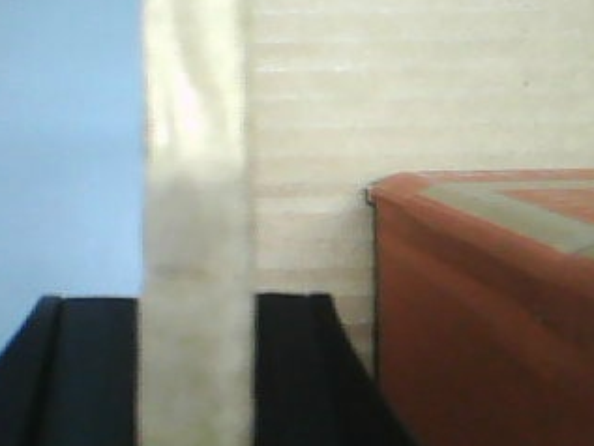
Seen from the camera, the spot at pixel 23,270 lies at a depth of 104 cm.
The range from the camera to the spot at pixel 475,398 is 25 cm.
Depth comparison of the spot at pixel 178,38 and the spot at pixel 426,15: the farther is the spot at pixel 426,15.
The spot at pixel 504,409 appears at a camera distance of 23 cm.
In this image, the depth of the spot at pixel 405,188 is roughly 24 cm.
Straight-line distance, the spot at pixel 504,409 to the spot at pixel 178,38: 17 cm.
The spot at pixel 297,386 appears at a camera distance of 10 cm.
